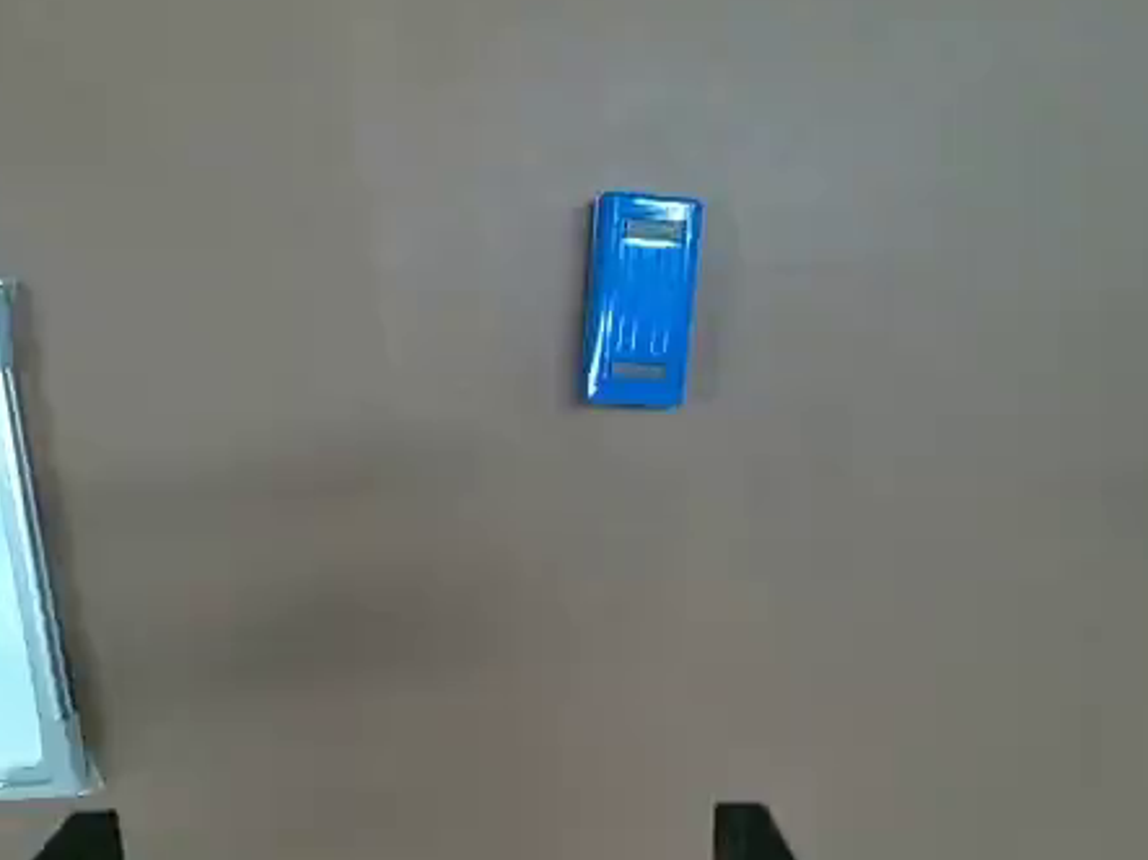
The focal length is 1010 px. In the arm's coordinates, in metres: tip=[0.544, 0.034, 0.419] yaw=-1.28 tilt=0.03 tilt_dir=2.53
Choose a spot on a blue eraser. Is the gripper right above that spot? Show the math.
Blue eraser: at (643, 247)
Where the gripper would land: (486, 460)
Gap right in the image: about 0.082 m
Gap up in the image: about 0.114 m
Image right, in the arm's axes = (cos(yaw), sin(yaw)) = (cos(-1.28), sin(-1.28)) = (0.287, -0.958)
Image up, in the arm's axes = (-sin(yaw), cos(yaw)) = (0.958, 0.287)
Move = gap right * image right + gap up * image up = 0.082 * (0.287, -0.958) + 0.114 * (0.958, 0.287) = (0.133, -0.046) m
Goal = tip + move = (0.544, 0.034) + (0.133, -0.046) = (0.677, -0.012) m
Distance to move = sqrt(0.133^2 + (-0.046)^2) = 0.141 m
Lined up (within 0.02 m)? 0.141 >= 0.02, so no
